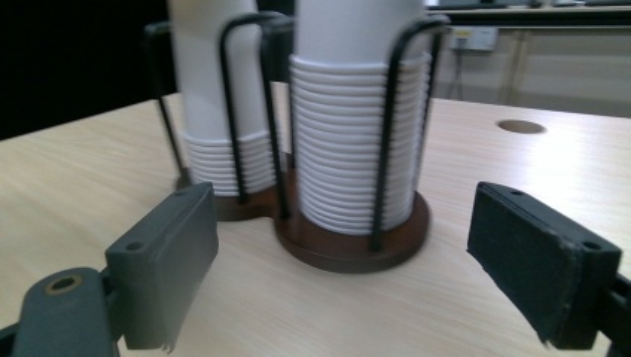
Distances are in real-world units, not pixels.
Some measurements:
distance the point at (512, 81) and the point at (456, 289)
No need to be exact. Say it as you would aloud.
Answer:
One hundred fifty centimetres.
How far is it from the point at (238, 173) over to the point at (226, 284)? No need to be exact. Say it as you would aloud.
Answer:
Seven centimetres.
Which of these two is further from the camera: the point at (445, 317), the point at (226, 284)?
Answer:
The point at (226, 284).
How far is the point at (456, 289) from where the picture was taken? No need to be exact. Say it as you would aloud.
Answer:
Seventeen centimetres.
What's the distance to the point at (512, 81) from the camera position? No need to be exact. Say it as you would aloud.
Answer:
One hundred thirty-seven centimetres.
Depth reading at the point at (301, 67)? No need to be exact. Say it as you would aloud.
Answer:
Sixteen centimetres.
